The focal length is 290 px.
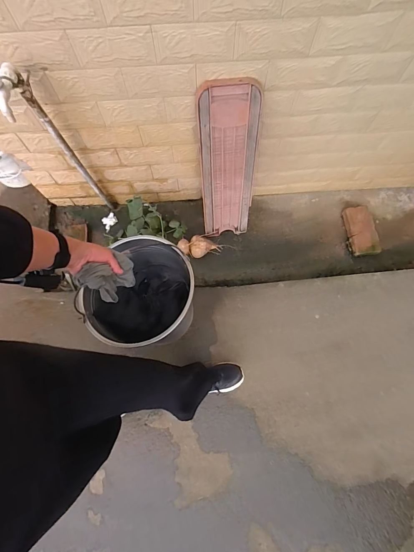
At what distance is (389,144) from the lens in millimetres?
1123

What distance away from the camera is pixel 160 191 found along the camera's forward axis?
130.5 cm

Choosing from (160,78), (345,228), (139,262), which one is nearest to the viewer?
(160,78)

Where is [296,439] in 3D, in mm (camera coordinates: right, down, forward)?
(335, 606, 1093)

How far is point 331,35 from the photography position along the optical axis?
0.729m

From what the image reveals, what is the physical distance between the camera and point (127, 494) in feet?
3.381

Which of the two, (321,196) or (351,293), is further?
(321,196)

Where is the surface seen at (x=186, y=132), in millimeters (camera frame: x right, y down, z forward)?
(-70, -487, 997)

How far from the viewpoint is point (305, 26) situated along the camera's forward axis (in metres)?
0.708

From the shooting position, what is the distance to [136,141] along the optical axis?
3.334ft

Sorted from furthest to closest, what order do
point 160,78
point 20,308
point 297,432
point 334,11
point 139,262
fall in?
point 20,308 > point 297,432 > point 139,262 > point 160,78 > point 334,11

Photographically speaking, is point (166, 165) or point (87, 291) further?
point (166, 165)

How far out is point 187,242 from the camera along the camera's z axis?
1.280 m

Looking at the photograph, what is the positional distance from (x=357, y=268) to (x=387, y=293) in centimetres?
16.6

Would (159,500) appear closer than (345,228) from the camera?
Yes

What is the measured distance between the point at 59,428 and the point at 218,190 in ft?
3.046

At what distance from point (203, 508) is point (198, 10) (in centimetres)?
144.6

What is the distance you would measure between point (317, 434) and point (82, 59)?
1.399 m

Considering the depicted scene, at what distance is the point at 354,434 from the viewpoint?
3.643 feet

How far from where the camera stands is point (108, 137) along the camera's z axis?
99.3 cm

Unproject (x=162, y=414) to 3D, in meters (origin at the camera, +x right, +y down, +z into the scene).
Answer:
(-0.169, 0.527, 1.114)

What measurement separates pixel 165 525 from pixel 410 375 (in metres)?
1.062

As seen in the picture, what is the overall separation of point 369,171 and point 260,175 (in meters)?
0.482
